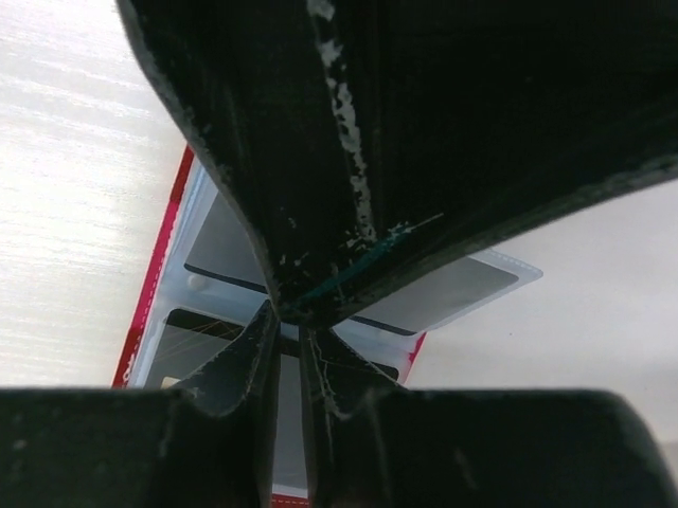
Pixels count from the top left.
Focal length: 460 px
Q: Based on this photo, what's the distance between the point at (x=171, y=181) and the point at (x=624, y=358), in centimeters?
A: About 20.7cm.
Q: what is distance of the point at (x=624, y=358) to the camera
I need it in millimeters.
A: About 216mm.
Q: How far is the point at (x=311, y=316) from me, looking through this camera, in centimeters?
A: About 9.8cm.
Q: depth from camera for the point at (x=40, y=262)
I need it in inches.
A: About 5.2in.
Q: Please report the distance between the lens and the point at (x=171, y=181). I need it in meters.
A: About 0.138m.
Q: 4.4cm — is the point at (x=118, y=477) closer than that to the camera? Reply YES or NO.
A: YES.
